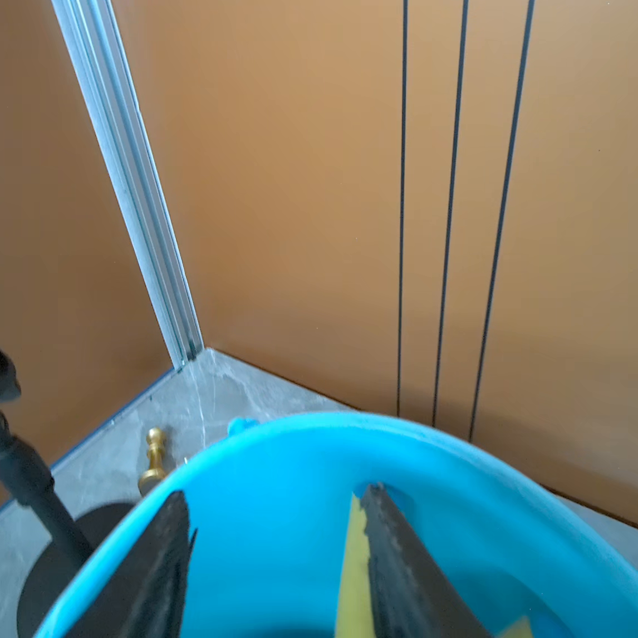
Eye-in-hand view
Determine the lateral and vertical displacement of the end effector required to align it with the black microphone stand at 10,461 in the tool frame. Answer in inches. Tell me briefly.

You'd move 6.8 inches to the left and 4.2 inches down.

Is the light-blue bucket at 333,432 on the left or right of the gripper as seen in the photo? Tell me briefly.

Easy: right.

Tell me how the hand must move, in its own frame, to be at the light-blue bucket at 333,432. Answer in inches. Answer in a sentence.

Shift 1.0 inches to the right, 2.1 inches down and 3.1 inches forward.

